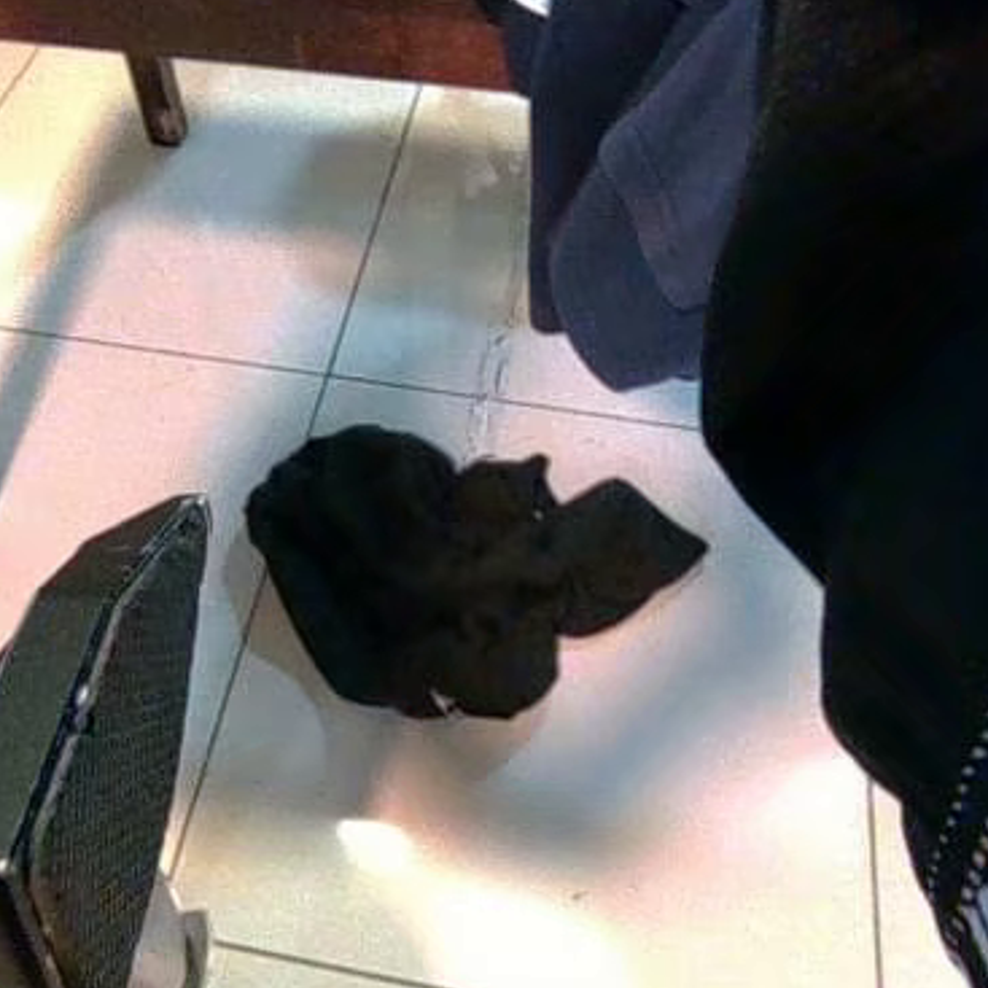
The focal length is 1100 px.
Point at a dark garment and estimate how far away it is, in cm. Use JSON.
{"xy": [434, 582], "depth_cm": 92.5}
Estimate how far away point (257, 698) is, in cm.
91.5
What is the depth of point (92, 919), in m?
0.077
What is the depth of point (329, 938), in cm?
80.3
